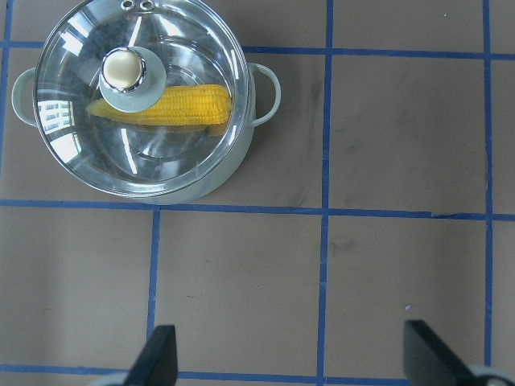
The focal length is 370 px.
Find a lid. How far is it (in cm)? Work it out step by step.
Position in the image: (84, 58)
Opposite edges: (34, 98), (248, 98)
Span in pixels = 248 - 34 = 214 px
Real span ~ 23.9 cm
Depth = focal length * real span / span in pixels = 370 * 23.9 / 214 = 41.3 cm
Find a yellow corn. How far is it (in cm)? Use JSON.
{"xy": [201, 104], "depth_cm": 45.0}
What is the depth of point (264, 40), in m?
0.549
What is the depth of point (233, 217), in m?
0.538
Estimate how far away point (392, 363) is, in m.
0.526
